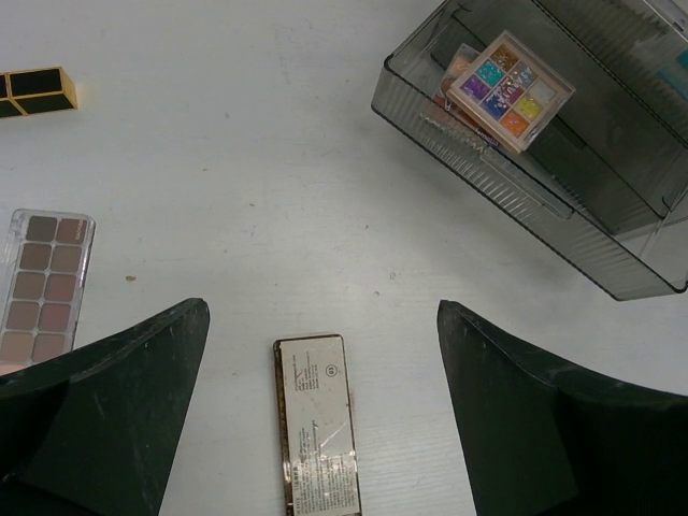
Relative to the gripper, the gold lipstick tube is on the left.
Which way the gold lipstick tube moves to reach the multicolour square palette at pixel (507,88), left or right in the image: right.
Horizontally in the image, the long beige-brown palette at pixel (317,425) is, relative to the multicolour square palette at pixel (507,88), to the left.
